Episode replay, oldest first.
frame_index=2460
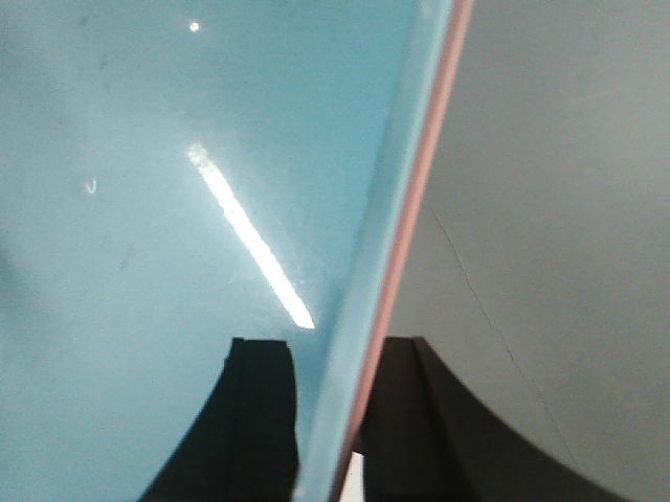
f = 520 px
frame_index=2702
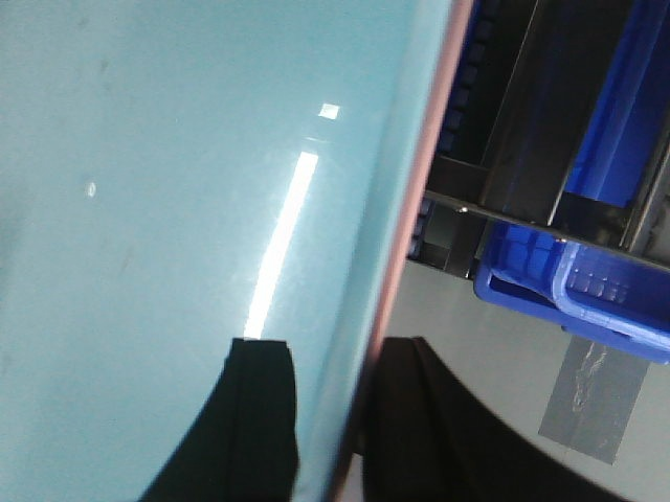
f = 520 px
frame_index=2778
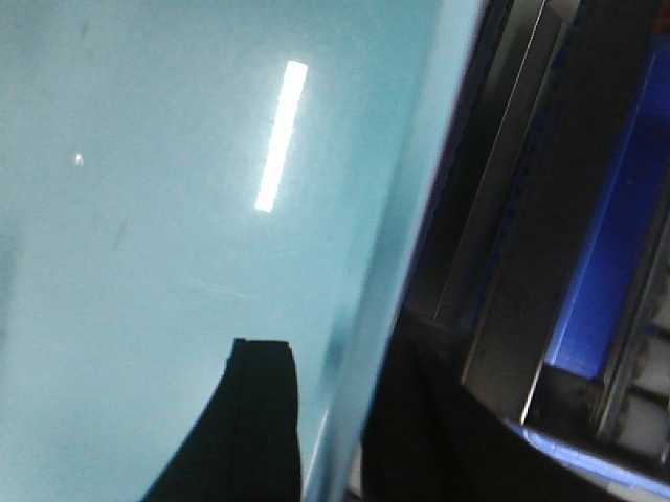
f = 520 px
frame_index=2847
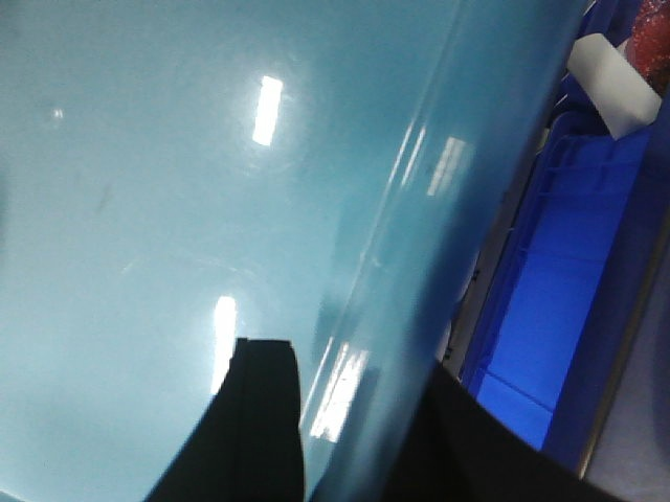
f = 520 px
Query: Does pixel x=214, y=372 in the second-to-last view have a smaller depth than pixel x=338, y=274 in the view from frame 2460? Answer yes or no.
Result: No.
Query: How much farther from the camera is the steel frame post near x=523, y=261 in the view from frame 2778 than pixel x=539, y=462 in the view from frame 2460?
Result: 7.5 inches.
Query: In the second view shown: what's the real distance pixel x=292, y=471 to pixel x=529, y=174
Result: 9.4 inches.
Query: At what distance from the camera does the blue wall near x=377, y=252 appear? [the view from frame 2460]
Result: 7.0 inches.
